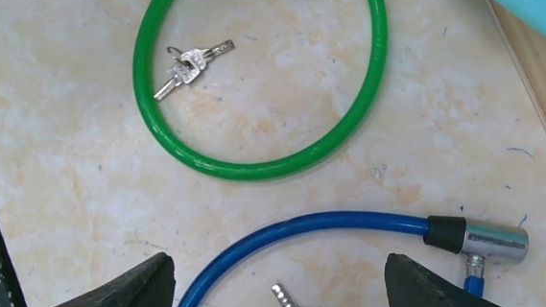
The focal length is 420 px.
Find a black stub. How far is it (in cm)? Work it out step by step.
Pixel: (444, 237)
Opposite edges: (429, 228), (463, 236)
Size in the image = √((463 - 429)² + (236 - 228)²) = 35 px
Physical size ≈ 2.1 cm
Distance from the camera = focal length × physical size / size in the image = 420 × 2.1 / 35 = 25.2 cm
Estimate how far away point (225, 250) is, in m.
0.283
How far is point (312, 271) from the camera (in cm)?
28.5
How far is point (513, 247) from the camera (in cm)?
25.5
